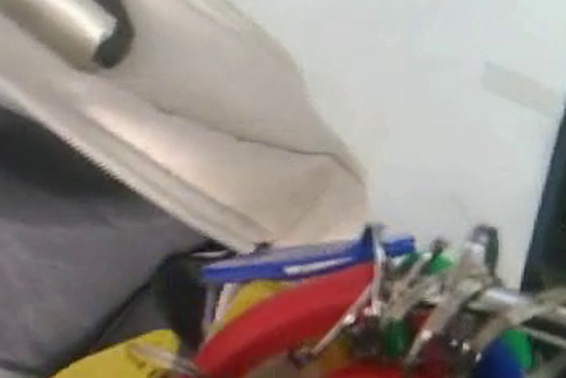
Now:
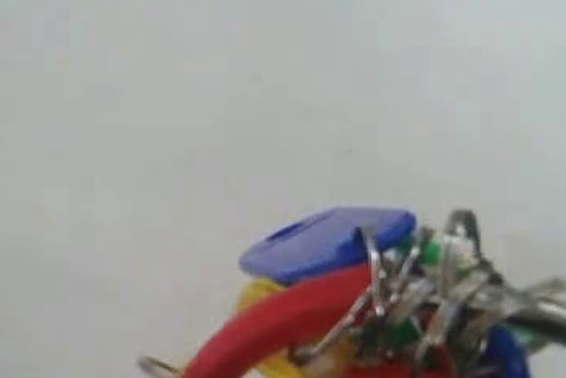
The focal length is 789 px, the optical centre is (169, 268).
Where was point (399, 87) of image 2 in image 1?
out of view
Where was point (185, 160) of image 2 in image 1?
out of view
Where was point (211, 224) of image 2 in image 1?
out of view
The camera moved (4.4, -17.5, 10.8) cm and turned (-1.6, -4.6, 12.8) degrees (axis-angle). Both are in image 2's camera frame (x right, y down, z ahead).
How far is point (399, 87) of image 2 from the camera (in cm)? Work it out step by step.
In image 1: out of view, so can't triangulate
Depth by eye ≈ 40.0 cm
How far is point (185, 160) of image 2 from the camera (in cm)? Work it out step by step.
In image 1: out of view, so can't triangulate
Depth by eye ≈ 38.4 cm
